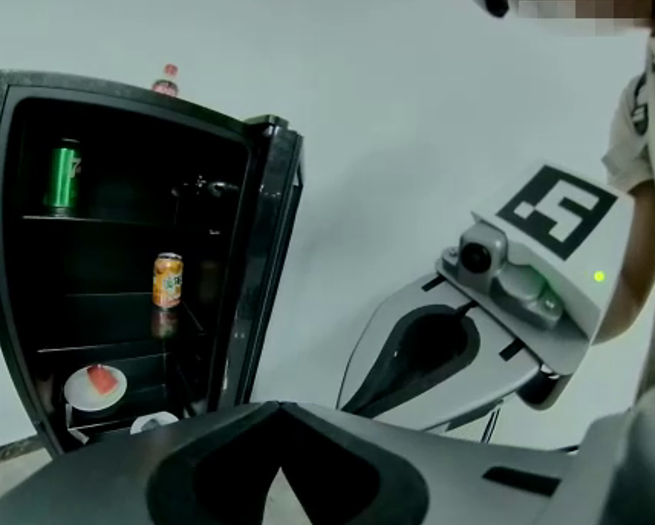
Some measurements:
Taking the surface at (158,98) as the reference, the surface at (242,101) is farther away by 46 cm.
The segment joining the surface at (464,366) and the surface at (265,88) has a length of 95 cm.
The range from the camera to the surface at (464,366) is 10 cm.
